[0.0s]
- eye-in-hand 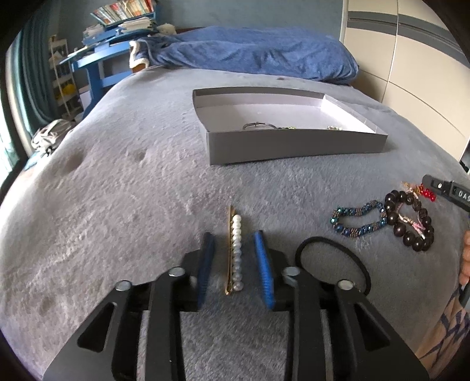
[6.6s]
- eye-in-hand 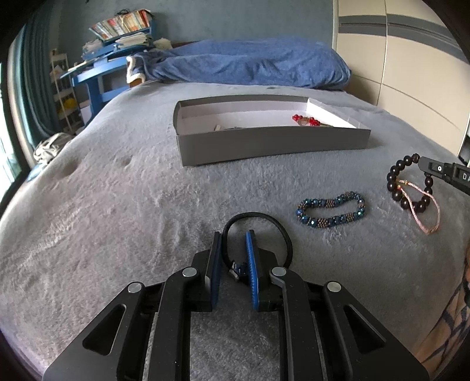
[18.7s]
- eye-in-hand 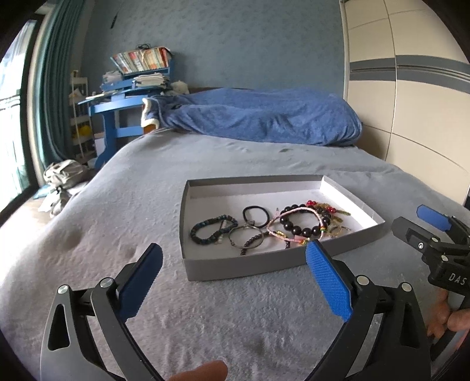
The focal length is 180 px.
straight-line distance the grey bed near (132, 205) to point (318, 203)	34.1 cm
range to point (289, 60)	144.8 cm
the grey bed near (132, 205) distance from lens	28.8 cm
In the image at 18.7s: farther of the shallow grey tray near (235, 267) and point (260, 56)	point (260, 56)
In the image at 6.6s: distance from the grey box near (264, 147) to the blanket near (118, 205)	16.0 cm
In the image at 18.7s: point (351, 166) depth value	61.1 cm
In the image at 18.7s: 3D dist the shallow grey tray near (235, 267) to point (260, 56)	192.5 cm
